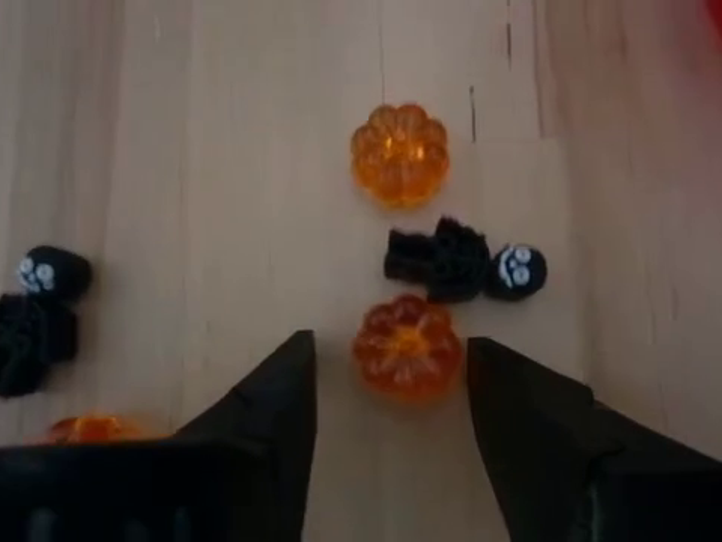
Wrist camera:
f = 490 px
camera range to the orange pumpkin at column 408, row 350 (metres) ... 0.108
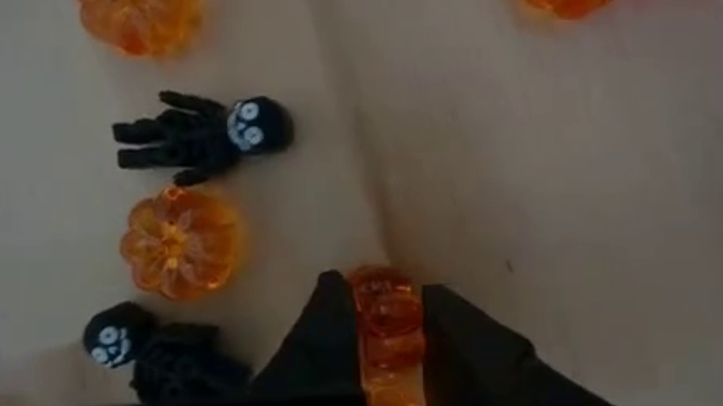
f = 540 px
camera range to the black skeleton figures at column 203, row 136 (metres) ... 0.107
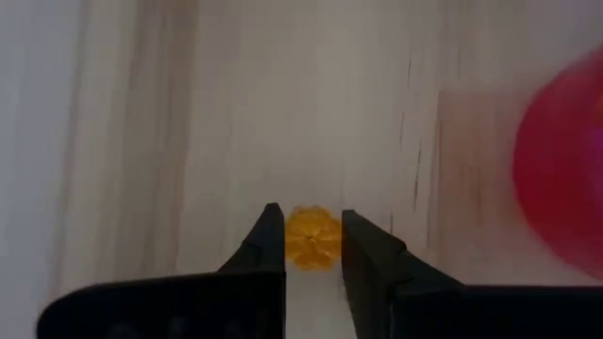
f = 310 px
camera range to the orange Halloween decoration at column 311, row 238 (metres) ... 0.112
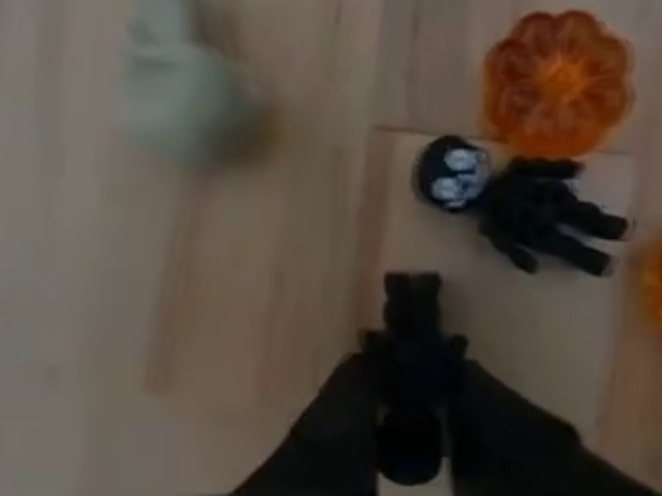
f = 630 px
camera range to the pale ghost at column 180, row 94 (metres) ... 0.102
